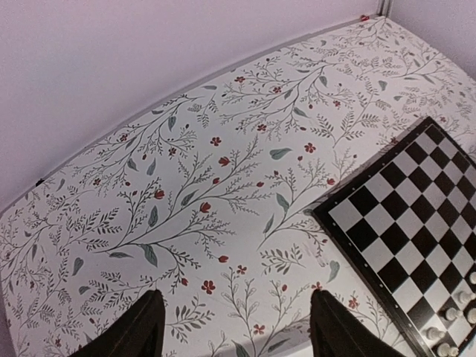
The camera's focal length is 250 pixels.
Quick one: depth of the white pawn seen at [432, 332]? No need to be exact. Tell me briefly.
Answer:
8 inches or so.
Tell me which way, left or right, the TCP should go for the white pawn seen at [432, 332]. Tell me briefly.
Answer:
I'm going with right.
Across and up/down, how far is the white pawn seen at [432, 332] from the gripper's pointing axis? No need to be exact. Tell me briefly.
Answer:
Go 9 inches right and 6 inches down.
